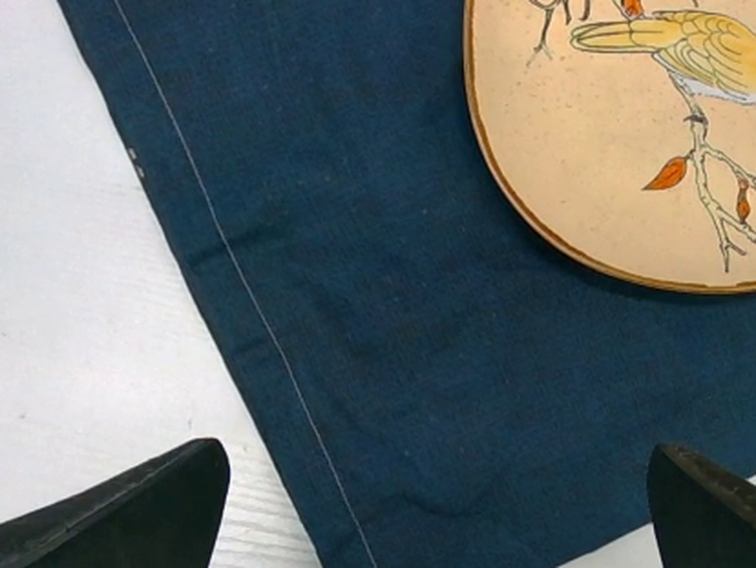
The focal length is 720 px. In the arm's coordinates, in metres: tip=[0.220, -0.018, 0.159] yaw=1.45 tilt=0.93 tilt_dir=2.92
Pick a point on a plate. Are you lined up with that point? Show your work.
Plate: at (696, 99)
Going straight down, the gripper lands at: (404, 428)
Error right in the picture ≈ 0.122 m
Error up in the picture ≈ 0.140 m
Picture right, in the arm's axes = (cos(yaw), sin(yaw)) = (cos(1.45), sin(1.45)) = (0.121, 0.993)
Picture up, in the arm's axes = (-sin(yaw), cos(yaw)) = (-0.993, 0.121)
Move = error right × picture right + error up × picture up = 0.122 × (0.121, 0.993) + 0.140 × (-0.993, 0.121) = (-0.124, 0.138) m
New position = tip + move = (0.220, -0.018) + (-0.124, 0.138) = (0.096, 0.120) m
Length of the move = √((-0.124)² + 0.138²) = 0.186 m
Lined up (within 0.02 m)? 0.186 ≥ 0.02, so no
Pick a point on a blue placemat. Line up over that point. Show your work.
Blue placemat: at (461, 395)
Going straight down, the gripper lands at: (404, 428)
Error right in the picture ≈ 0.023 m
Error up in the picture ≈ 0.014 m
Picture right, in the arm's axes = (cos(yaw), sin(yaw)) = (cos(1.45), sin(1.45)) = (0.121, 0.993)
Picture up, in the arm's axes = (-sin(yaw), cos(yaw)) = (-0.993, 0.121)
Move = error right × picture right + error up × picture up = 0.023 × (0.121, 0.993) + 0.014 × (-0.993, 0.121) = (-0.011, 0.025) m
New position = tip + move = (0.220, -0.018) + (-0.011, 0.025) = (0.209, 0.007) m
Length of the move = √((-0.011)² + 0.025²) = 0.027 m
Lined up before moving (within 0.02 m)? 0.027 ≥ 0.02, so no
